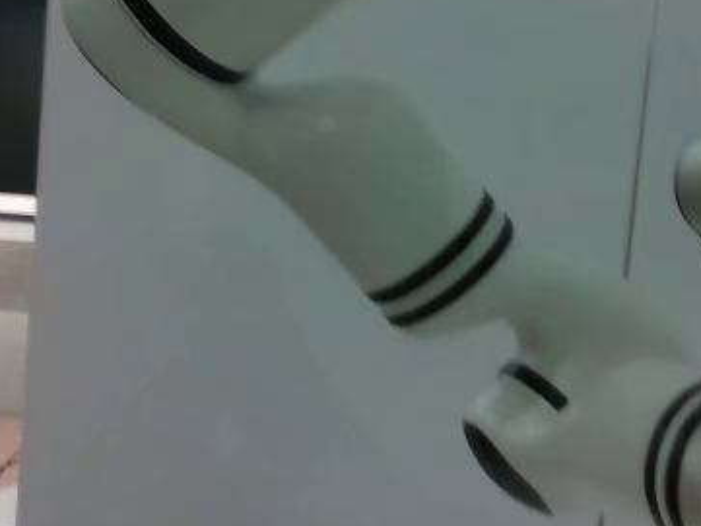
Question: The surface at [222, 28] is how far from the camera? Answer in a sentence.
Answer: From where the picture was taken, the surface at [222, 28] is about 38.1 centimeters away.

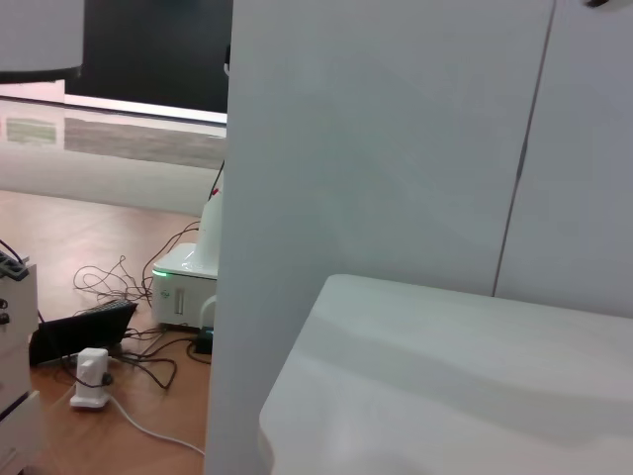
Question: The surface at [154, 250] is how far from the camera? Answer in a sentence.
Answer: From where the picture was taken, the surface at [154, 250] is about 321.2 centimeters away.

